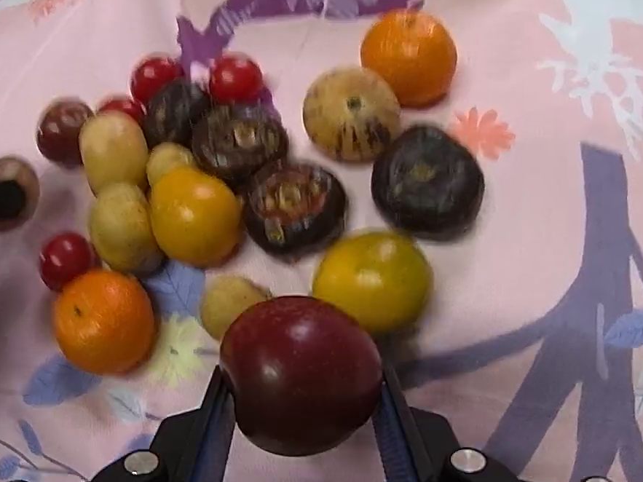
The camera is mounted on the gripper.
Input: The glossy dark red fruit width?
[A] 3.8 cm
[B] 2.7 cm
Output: A
